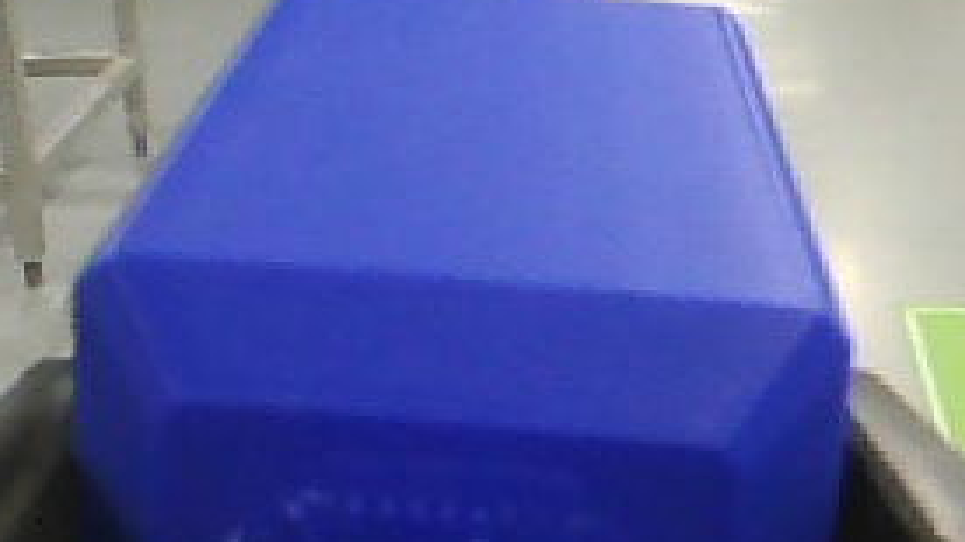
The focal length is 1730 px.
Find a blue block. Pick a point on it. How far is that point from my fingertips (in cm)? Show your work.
Where the fingertips would meet: pixel (464, 491), depth ≈ 12.0 cm
Blue block: pixel (445, 295), depth ≈ 9.7 cm
Ahead = object depth − fingertip depth = 9.7 − 12.0 = -2.3 cm
Right of the fingertips ≈ -0.1 cm
Down from the fingertips ≈ -1.7 cm
Distance = √(ahead² + right² + down²) = √((-2.3)² + (-0.1)² + (-1.7)²) = 2.9 cm
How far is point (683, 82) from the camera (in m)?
0.123
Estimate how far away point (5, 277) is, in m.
2.748
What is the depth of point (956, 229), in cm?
259.8
